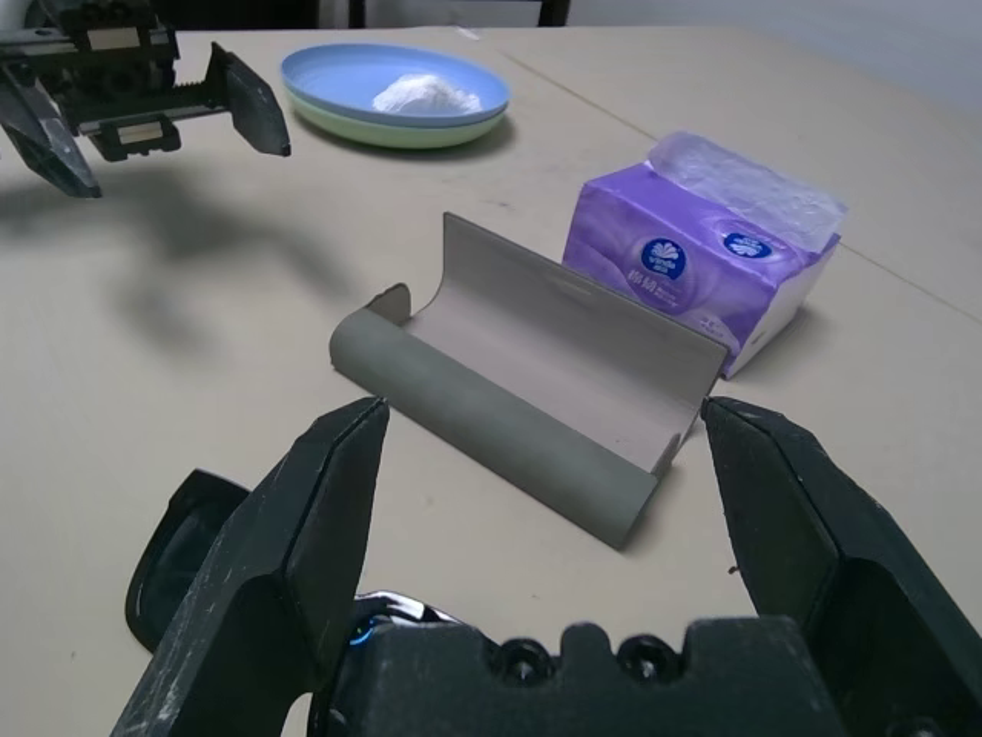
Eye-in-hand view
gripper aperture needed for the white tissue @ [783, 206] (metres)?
0.025 m
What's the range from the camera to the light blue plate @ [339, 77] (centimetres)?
55.2 cm
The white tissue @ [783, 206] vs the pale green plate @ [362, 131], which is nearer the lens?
the white tissue
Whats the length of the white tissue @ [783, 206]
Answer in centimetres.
10.5 cm
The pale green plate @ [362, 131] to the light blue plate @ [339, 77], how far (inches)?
5.5 in
